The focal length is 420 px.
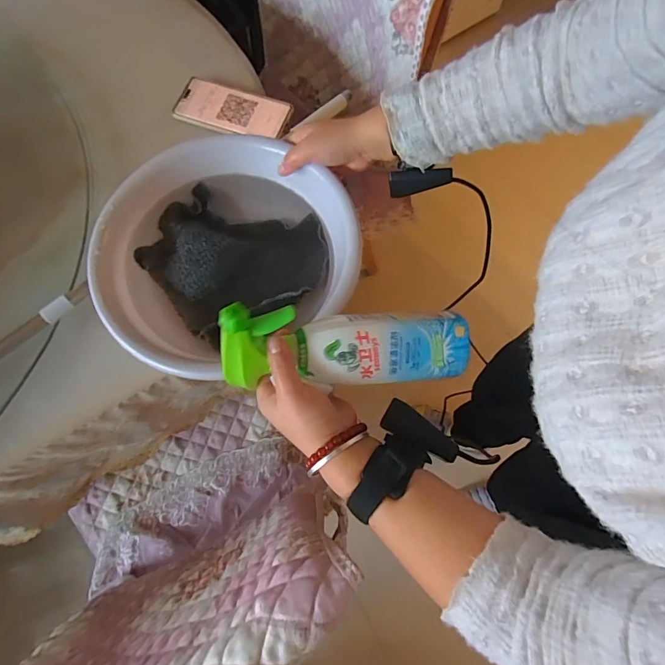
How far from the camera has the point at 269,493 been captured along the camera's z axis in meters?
0.758

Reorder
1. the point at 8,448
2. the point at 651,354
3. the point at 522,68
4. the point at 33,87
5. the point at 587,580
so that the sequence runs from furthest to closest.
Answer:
1. the point at 33,87
2. the point at 8,448
3. the point at 522,68
4. the point at 587,580
5. the point at 651,354

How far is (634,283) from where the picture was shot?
0.712 feet

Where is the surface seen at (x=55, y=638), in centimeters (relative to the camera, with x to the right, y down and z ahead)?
(-35.4, 39.2, 54.1)

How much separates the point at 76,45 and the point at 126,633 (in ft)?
2.767

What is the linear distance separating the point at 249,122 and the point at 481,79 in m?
0.359

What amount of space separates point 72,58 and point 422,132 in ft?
1.948

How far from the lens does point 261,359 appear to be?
35.3 centimetres

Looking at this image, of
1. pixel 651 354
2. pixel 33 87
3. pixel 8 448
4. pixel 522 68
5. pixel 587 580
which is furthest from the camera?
pixel 33 87

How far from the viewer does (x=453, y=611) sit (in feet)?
0.884

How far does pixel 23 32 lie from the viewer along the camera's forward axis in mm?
652

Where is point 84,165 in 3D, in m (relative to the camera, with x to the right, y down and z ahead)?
(-0.367, -0.248, 0.624)

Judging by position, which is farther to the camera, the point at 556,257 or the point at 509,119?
the point at 509,119

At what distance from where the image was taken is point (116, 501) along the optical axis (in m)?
0.775

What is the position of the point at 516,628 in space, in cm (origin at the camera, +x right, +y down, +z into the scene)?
(10.9, 17.6, 24.4)

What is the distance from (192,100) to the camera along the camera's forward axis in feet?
2.044

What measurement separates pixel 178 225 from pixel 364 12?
50.1 centimetres

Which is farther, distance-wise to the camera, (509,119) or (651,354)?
(509,119)

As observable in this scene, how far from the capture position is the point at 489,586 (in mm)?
260

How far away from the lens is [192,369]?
1.324ft

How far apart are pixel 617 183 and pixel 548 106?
0.564 ft

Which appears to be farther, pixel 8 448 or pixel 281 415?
pixel 8 448

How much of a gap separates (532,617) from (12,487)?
58.9cm
